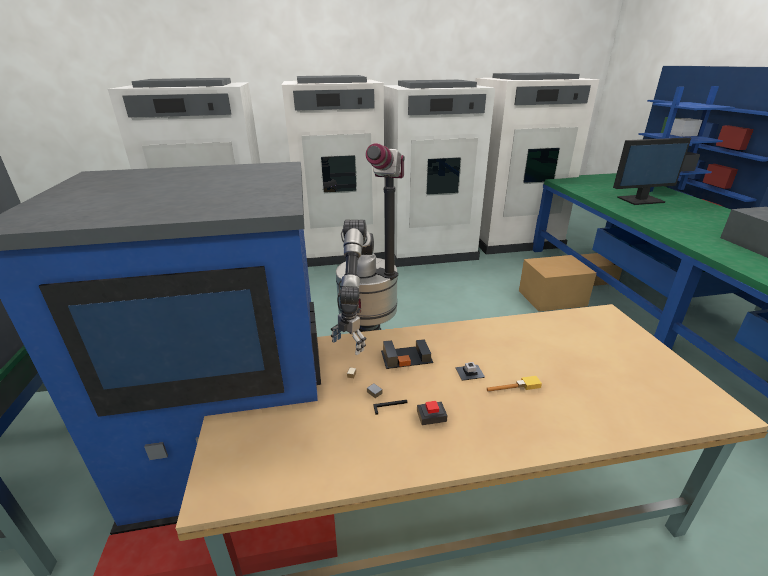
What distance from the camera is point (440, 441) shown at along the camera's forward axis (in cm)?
159.2

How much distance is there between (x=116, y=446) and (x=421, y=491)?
1.247 metres

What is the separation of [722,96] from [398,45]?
3.997m

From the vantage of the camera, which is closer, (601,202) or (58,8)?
(601,202)

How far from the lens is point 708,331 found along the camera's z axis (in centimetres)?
355.4

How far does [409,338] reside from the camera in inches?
85.86

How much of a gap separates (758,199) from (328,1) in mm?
5566

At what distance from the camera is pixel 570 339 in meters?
2.162

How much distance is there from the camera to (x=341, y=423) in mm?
1675

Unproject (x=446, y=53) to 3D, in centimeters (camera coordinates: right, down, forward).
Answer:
(91.8, -344.3, 615.6)

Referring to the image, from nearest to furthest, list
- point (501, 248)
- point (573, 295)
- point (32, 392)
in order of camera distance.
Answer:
point (32, 392)
point (573, 295)
point (501, 248)

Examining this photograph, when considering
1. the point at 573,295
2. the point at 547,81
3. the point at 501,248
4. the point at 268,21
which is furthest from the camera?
the point at 268,21

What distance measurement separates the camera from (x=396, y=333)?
222.2 cm

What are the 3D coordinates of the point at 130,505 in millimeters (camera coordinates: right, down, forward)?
(-1133, 972, 1874)

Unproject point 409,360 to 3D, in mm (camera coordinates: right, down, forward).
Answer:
(120, 340, 1967)

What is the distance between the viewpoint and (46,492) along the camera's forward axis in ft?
7.451

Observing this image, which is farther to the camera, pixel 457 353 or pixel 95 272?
pixel 457 353

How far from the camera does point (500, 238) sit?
4940 mm

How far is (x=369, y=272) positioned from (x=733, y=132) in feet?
14.879

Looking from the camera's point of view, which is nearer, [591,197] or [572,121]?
[591,197]

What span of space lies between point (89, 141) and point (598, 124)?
781.9 centimetres

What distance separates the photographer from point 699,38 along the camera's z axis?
512.5cm

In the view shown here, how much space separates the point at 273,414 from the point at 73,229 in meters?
0.962
